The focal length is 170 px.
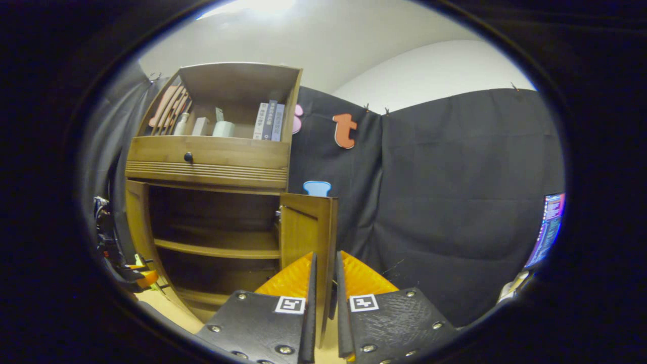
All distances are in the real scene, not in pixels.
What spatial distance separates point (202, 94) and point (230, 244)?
83.1 centimetres

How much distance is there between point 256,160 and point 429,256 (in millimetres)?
872

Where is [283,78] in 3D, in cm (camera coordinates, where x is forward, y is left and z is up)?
(54.2, 17.5, 52.3)

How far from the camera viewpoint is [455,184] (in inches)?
23.79

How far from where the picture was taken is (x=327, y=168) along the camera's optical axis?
885 millimetres

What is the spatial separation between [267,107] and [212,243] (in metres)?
0.64

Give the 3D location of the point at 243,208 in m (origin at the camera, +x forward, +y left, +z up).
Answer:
(0.634, 0.347, -0.110)

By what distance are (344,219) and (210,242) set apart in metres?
0.68

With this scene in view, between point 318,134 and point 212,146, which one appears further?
point 318,134

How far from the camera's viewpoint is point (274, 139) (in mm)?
581

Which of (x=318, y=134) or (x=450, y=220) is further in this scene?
(x=318, y=134)

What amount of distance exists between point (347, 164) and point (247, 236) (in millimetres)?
686

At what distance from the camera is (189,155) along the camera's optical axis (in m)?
0.29

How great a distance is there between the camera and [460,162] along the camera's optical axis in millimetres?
599

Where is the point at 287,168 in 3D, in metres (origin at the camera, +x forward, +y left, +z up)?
(0.414, 0.094, 0.052)

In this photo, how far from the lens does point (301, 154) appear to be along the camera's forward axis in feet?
2.73

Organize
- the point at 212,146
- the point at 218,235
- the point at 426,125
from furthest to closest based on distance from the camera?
the point at 426,125 > the point at 218,235 > the point at 212,146

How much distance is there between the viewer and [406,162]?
2.884 ft

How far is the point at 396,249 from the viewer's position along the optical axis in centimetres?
78.1

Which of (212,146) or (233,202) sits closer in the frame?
(212,146)

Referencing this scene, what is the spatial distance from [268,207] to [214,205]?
0.25 m

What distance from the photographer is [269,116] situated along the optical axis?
0.59m

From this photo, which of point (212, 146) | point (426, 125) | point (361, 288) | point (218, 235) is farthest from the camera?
point (426, 125)
